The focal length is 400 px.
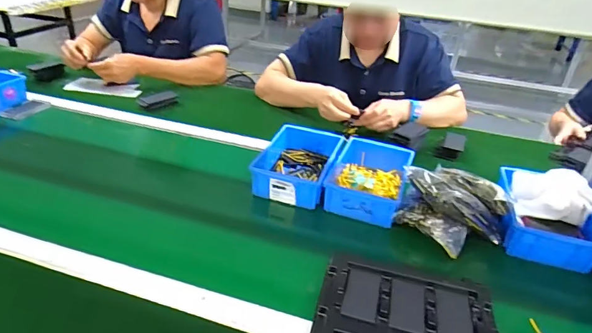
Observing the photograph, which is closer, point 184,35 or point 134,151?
point 134,151

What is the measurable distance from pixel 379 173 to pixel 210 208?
0.680 metres

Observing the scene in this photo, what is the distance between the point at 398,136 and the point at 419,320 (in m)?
0.519

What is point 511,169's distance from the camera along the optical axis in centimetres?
76.1

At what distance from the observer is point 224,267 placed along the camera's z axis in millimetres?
1344

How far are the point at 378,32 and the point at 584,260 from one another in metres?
0.712

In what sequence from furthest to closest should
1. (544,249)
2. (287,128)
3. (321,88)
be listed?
(321,88), (287,128), (544,249)

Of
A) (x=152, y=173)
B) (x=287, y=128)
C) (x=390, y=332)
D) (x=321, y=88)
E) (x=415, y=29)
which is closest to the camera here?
(x=390, y=332)

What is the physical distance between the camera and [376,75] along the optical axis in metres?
1.149

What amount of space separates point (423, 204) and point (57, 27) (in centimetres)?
257.7

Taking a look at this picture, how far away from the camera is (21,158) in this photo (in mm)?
975

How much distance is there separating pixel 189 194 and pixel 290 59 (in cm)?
52.6

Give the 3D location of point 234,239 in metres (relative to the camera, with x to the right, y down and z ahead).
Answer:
(-0.205, 0.243, 1.349)

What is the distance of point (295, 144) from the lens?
887 mm

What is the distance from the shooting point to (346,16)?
1077mm

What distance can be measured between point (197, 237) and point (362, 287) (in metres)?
0.879

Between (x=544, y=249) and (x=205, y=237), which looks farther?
(x=205, y=237)

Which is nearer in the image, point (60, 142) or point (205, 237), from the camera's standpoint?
point (60, 142)

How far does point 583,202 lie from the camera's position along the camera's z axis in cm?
67.7

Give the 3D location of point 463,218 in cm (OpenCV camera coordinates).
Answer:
(27.6, 8.6, 66.5)

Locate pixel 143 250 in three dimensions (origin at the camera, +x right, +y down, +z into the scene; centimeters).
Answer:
(-47.5, 26.1, 125.8)

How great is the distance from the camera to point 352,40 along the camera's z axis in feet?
3.635

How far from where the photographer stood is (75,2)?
96.09 inches
